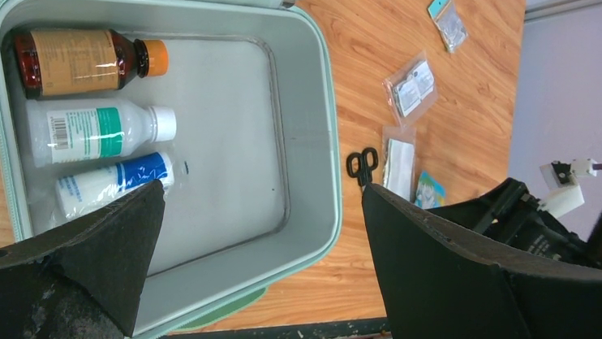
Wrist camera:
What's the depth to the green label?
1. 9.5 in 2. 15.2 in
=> 1.
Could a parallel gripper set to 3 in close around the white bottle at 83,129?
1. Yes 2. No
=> 1.
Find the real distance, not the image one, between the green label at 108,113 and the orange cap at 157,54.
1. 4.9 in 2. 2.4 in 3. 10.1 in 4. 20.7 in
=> 2.
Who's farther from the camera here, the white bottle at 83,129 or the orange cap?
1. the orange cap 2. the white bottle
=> 1.
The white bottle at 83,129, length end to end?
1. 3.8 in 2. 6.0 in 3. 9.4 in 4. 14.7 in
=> 1.
